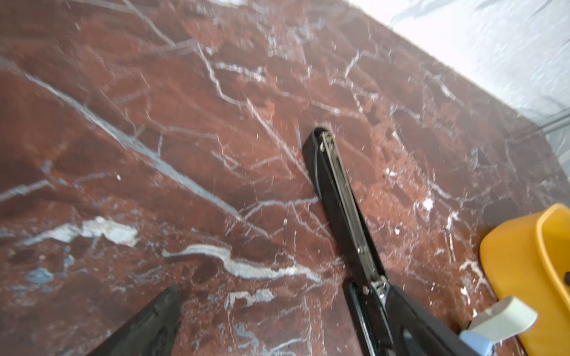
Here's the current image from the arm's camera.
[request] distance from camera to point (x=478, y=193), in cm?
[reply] 34.4 centimeters
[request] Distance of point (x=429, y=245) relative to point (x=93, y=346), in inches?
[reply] 12.3 inches
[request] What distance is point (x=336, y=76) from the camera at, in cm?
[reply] 30.4 centimeters
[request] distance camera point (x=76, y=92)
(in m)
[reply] 0.159 meters
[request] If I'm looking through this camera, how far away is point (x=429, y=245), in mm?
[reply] 253 millimeters
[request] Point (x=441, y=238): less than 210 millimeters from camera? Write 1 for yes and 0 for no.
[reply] 0
